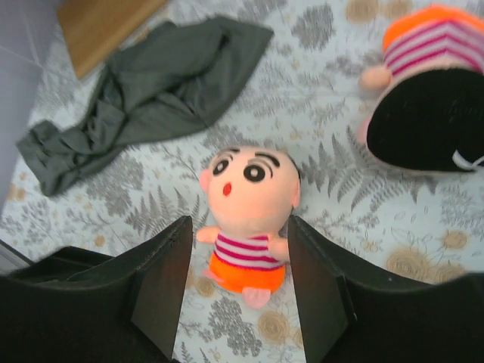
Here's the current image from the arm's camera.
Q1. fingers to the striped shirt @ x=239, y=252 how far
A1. 178 mm.

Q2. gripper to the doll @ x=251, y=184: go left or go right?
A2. Right.

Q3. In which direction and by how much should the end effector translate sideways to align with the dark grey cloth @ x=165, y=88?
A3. 116 mm left.

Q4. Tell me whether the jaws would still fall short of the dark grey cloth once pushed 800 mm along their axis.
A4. No.

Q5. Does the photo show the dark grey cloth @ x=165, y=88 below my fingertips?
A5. No.

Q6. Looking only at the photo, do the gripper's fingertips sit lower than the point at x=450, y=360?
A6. No.

